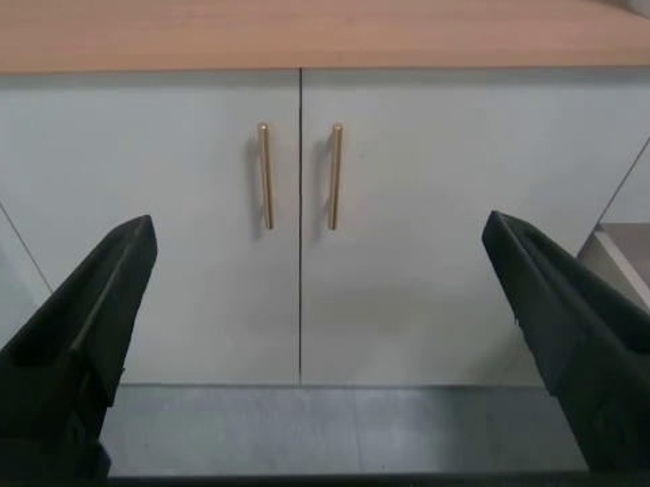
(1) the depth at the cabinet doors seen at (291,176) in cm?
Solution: approximately 52 cm
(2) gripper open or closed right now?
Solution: It's open
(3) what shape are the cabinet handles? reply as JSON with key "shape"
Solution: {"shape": "straight thin bar"}
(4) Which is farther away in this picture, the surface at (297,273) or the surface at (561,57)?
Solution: the surface at (297,273)
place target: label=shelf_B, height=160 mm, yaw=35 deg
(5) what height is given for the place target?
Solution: The place target height is 160 mm.
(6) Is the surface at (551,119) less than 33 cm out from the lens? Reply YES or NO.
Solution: NO
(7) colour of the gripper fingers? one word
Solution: Black
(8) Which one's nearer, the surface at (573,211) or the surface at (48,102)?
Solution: the surface at (48,102)
